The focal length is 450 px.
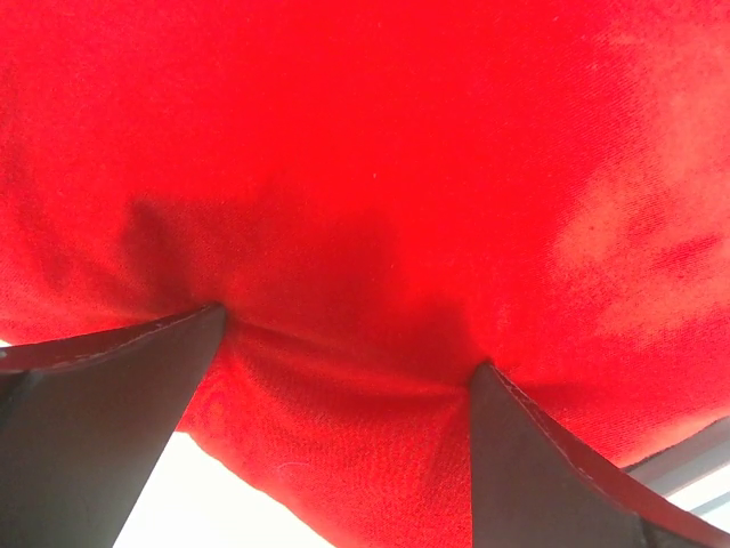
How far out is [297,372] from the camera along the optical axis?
0.479ft

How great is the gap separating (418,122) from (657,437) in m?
0.122

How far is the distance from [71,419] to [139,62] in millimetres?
98

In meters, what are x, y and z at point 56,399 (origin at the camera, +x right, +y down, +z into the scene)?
(-0.051, 0.020, 0.073)

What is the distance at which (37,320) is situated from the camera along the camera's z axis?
0.152m

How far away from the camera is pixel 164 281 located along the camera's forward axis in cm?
14.3

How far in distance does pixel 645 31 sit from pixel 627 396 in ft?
0.330

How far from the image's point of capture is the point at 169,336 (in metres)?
0.112

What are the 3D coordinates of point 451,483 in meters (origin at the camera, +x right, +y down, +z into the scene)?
(0.028, 0.066, 0.144)

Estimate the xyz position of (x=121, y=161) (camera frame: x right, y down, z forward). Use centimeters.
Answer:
(-7.3, -3.6, 13.2)

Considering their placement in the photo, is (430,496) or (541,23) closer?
(541,23)

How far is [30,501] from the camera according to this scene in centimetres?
7.0

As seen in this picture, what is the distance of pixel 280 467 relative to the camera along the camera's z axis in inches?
6.22

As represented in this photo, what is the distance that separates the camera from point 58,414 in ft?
0.242

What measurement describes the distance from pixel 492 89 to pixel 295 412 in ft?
0.371

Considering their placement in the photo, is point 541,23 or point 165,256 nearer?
point 541,23

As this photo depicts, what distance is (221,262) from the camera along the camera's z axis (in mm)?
137

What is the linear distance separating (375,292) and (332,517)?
0.299ft

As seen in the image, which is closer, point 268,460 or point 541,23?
point 541,23

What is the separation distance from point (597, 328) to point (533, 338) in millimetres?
18

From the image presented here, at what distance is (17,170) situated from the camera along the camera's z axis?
0.451 feet
